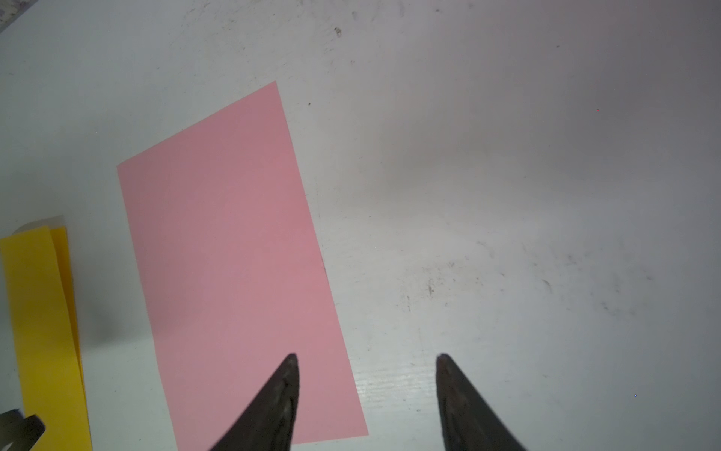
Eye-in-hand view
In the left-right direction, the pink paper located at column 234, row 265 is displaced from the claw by 12 cm to the left.
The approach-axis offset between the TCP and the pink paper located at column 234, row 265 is 14 cm.
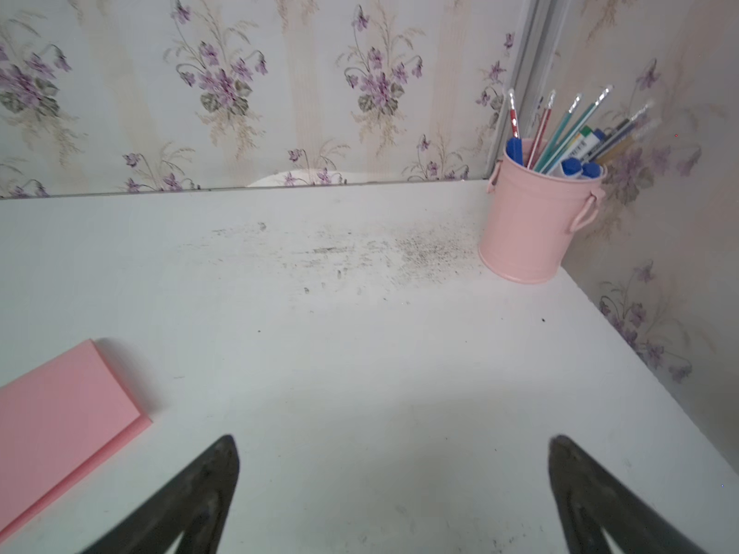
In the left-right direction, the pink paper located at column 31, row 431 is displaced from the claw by 24 cm to the left.
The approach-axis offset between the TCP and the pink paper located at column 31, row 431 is 8 cm.
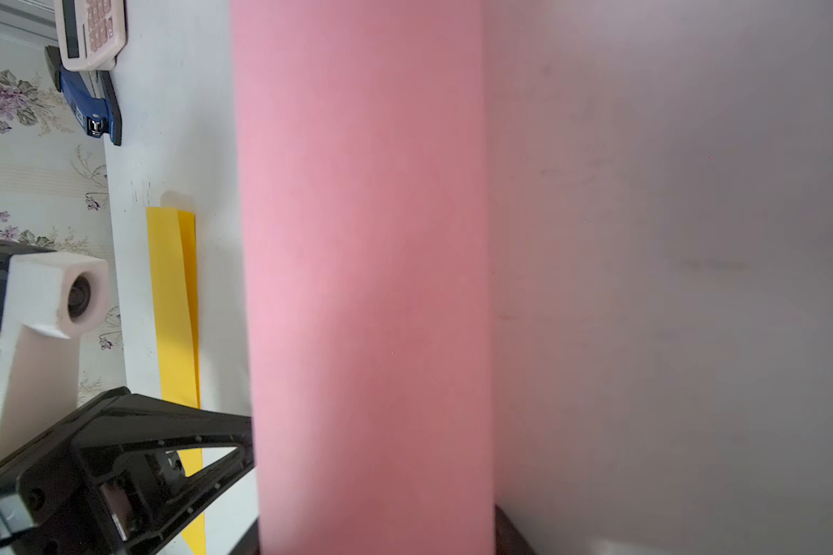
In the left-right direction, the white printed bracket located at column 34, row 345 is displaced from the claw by 14 cm to the left.
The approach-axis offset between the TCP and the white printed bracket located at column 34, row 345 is 7 cm.
